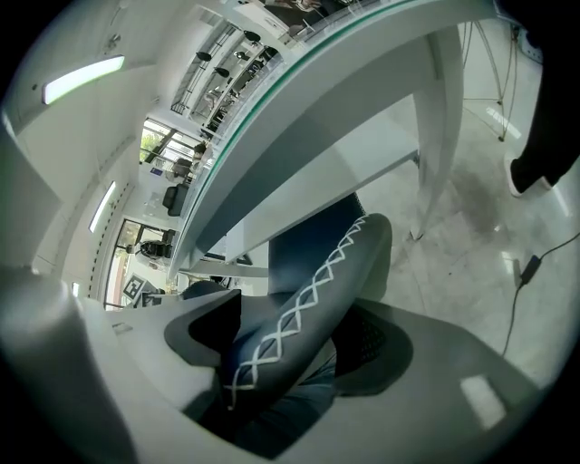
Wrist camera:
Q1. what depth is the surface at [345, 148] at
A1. Close to 24.8 cm.

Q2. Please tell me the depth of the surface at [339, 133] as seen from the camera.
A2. That's 9.1 cm.

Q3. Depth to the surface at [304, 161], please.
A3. Its depth is about 11.2 cm.

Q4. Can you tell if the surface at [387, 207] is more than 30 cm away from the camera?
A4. Yes

